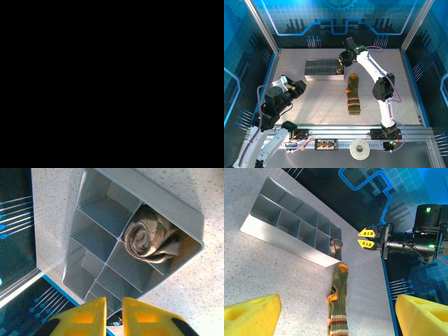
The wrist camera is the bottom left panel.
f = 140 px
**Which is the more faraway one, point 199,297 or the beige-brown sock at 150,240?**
Point 199,297

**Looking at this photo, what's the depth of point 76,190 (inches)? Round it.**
11 inches

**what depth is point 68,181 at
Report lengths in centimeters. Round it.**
27 centimeters

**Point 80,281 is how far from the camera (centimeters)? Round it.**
39 centimeters

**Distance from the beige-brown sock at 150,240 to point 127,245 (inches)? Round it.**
1 inch

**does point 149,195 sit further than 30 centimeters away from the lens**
No

